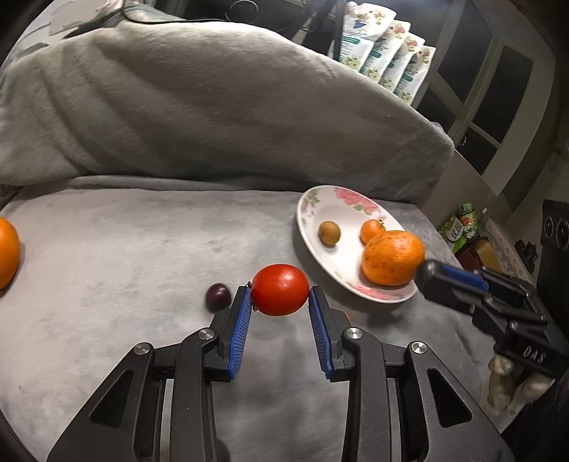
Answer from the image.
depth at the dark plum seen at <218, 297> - 15 cm
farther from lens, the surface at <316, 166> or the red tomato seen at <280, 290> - the surface at <316, 166>
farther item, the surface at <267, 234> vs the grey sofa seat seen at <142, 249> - the surface at <267, 234>
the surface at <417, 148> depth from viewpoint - 33 cm
